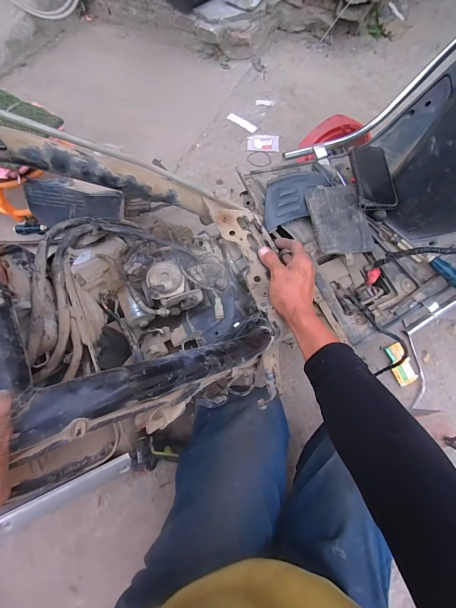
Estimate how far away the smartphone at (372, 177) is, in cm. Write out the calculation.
Edges: (366, 145), (380, 209)
Actual span parallel to the image plane ≈ 14.2 cm
Span in pixels = sqrt((380 - 366)^2 + (209 - 145)^2) = 66 px
Focal length ≈ 290 px
Distance from the camera = focal length * actual span / span in pixels = 290 * 14.2 / 66 = 62.4 cm
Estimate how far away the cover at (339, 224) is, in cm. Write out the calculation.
Edges: (330, 186), (349, 253)
Actual span parallel to the image plane ≈ 14.9 cm
Span in pixels = sqrt((349 - 330)^2 + (253 - 186)^2) = 70 px
Distance from the camera = focal length * actual span / span in pixels = 290 * 14.9 / 70 = 61.7 cm
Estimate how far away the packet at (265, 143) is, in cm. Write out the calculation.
Edges: (247, 143), (279, 144)
Actual span parallel to the image plane ≈ 11.9 cm
Span in pixels = sqrt((279 - 247)^2 + (144 - 143)^2) = 32 px
Distance from the camera = focal length * actual span / span in pixels = 290 * 11.9 / 32 = 107.8 cm
